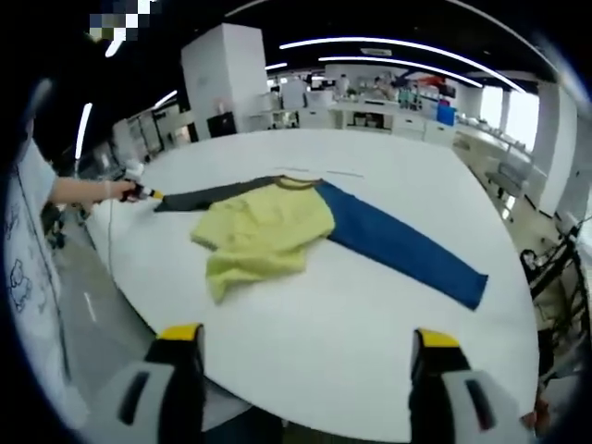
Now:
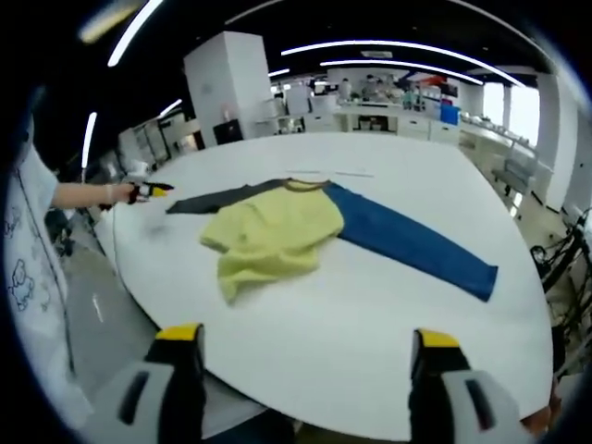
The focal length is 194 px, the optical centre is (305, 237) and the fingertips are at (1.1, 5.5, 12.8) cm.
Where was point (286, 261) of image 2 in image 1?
[274, 261]
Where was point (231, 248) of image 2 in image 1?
[220, 246]
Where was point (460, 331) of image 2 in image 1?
[456, 333]
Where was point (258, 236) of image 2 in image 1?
[248, 235]
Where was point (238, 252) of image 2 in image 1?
[227, 250]
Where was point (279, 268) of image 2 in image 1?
[267, 268]
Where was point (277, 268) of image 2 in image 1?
[265, 268]
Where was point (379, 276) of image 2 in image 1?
[367, 280]
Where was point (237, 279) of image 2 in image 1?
[225, 278]
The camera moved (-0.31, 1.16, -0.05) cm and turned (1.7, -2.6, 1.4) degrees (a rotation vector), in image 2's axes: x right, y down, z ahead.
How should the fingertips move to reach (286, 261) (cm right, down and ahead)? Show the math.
In image 1: (274, 261)
Lens distortion: small
Corrected for the turn = (274, 261) rotated by (-1.7, 2.6, -1.4) degrees = (284, 267)
Shift in y = 267 - 261 = 6 px, too small to triangulate
Estimated depth ~ 29.4 cm
Right of the camera = (x - centre x) * depth / focal length = (286 - 305) * 29.4 / 194 = -2.9 cm
Down from the camera = (y - centre y) * depth / focal length = (261 - 237) * 29.4 / 194 = 3.6 cm
Offset = (right, down, depth) - fingertips = (-2.9, 3.6, 29.4) - (1.1, 5.5, 12.8) = (-4.0, -1.9, 16.6) cm
Between the fingers? no
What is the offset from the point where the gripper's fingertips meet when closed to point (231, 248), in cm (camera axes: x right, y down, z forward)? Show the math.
In image 1: (220, 246)
Lens distortion: small
Corrected for the turn = (220, 246) rotated by (-1.7, 2.6, -1.4) degrees = (230, 253)
Shift in y = 253 - 248 = 5 px, too small to triangulate
Estimated depth ~ 34.9 cm
Right of the camera ~ -13.9 cm
Down from the camera ~ 2.0 cm
Offset = (right, down, depth) - fingertips = (-13.9, 2.0, 34.9) - (1.1, 5.5, 12.8) = (-15.0, -3.5, 22.1) cm
Between the fingers? no
